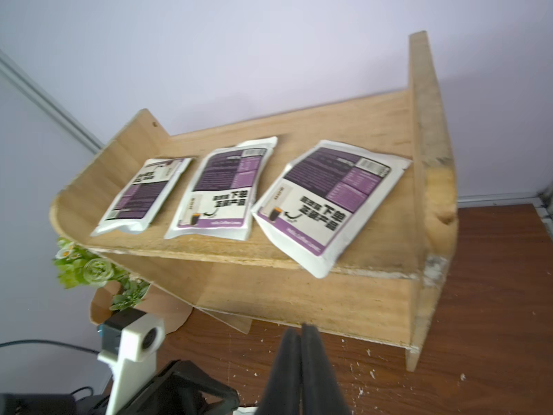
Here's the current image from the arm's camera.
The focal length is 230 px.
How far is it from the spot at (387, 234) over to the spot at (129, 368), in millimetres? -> ~267 mm
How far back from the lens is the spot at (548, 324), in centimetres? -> ~40.8 cm
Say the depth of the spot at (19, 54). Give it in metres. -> ~0.542 m
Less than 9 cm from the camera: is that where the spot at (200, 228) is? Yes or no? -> no
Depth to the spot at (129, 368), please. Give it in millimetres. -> ~234 mm
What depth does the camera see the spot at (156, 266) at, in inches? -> ~15.6 in
